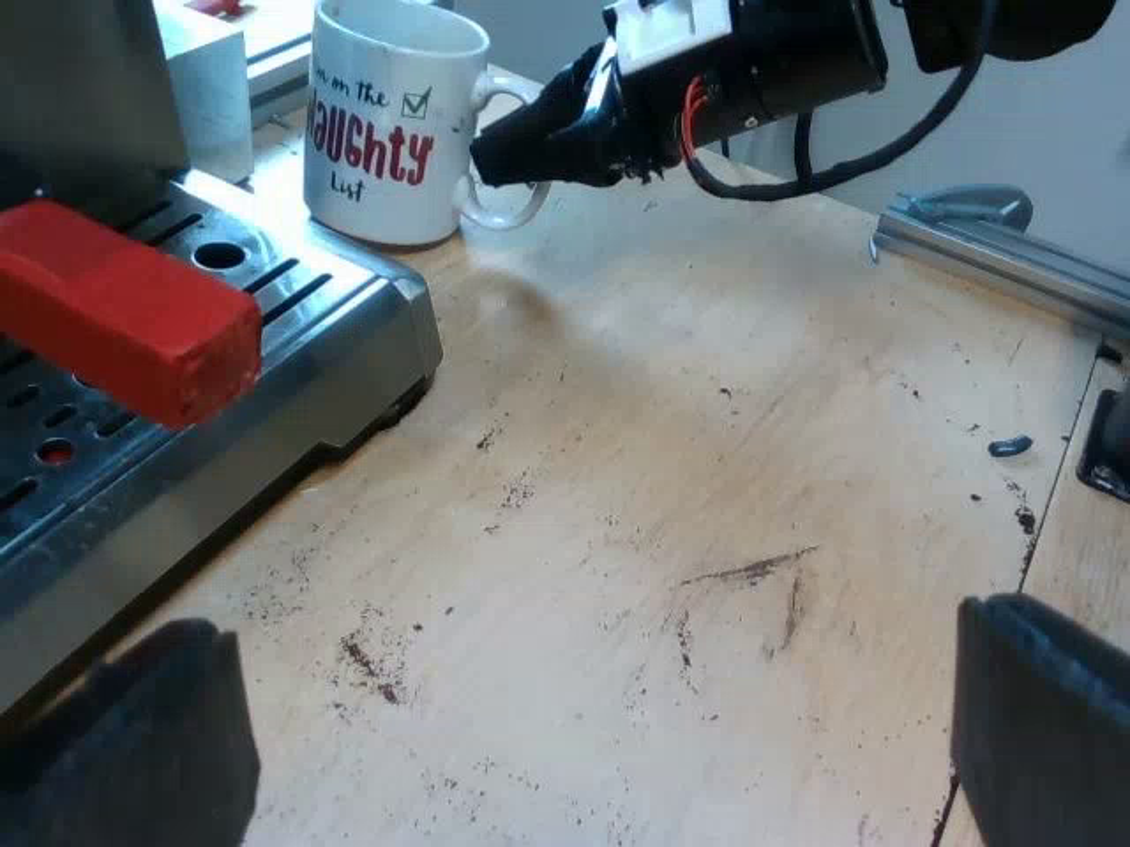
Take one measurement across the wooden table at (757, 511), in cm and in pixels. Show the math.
True span ~ 32.0 cm
Endpoints: (271, 511), (1042, 511)
Span in pixels = 1042 - 271 = 771 px
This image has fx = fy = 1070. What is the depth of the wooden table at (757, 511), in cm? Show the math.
Distance from the camera = focal length * true span / span in pixels = 1070 * 32.0 / 771 = 44.4 cm
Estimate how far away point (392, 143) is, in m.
0.49
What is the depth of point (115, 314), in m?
0.17
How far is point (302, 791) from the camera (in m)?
0.32
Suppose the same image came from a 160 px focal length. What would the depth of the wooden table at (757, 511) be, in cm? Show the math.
Distance from the camera = focal length * true span / span in pixels = 160 * 32.0 / 771 = 6.6 cm
